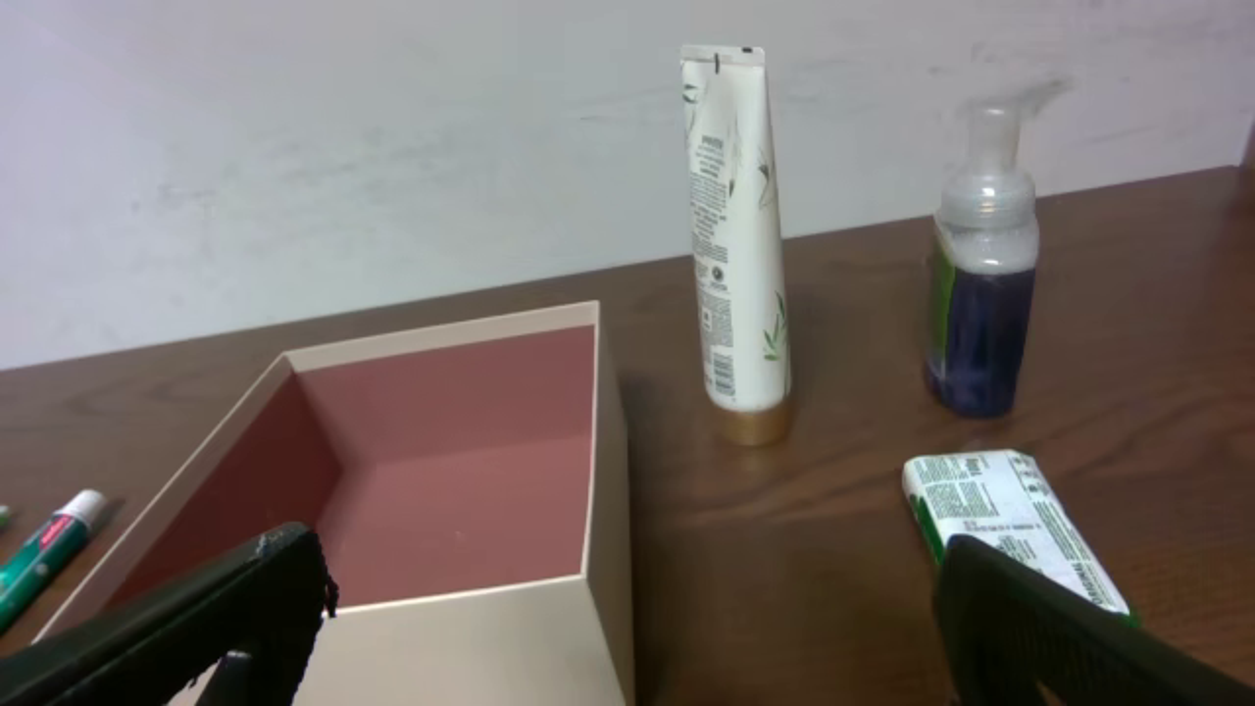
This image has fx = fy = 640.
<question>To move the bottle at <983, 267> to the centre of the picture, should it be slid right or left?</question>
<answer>Left</answer>
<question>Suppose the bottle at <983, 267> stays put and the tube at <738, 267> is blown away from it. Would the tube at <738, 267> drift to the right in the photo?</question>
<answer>No</answer>
